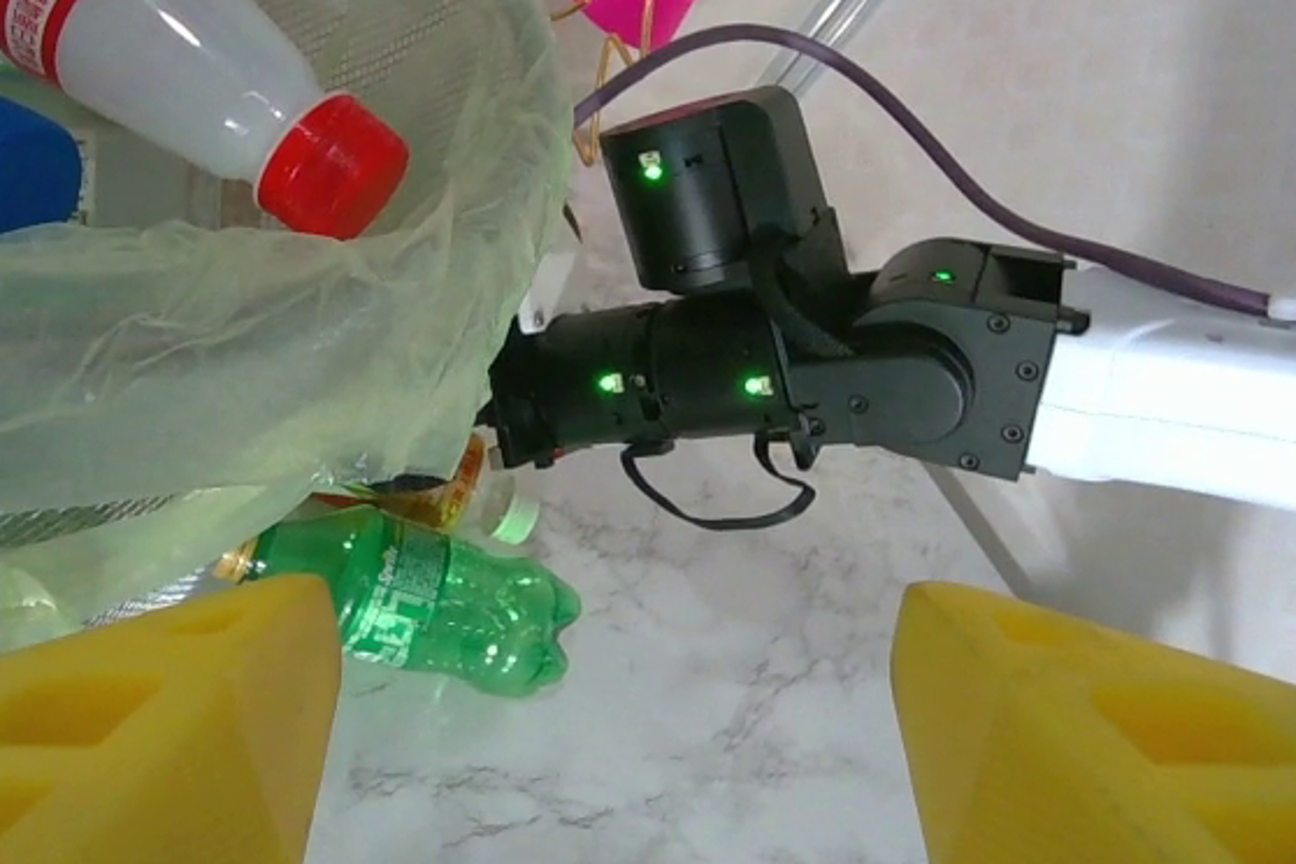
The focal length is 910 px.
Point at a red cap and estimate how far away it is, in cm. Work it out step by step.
Location: (335, 168)
Edges: (286, 138), (383, 206)
Apparent span = sqrt((383 - 286)**2 + (206 - 138)**2) = 118 px
Actual span ~ 2.4 cm
Distance = focal length * actual span / apparent span = 910 * 2.4 / 118 = 18.5 cm
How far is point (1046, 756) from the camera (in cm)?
6.3
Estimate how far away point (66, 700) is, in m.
0.071
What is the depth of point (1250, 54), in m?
0.651
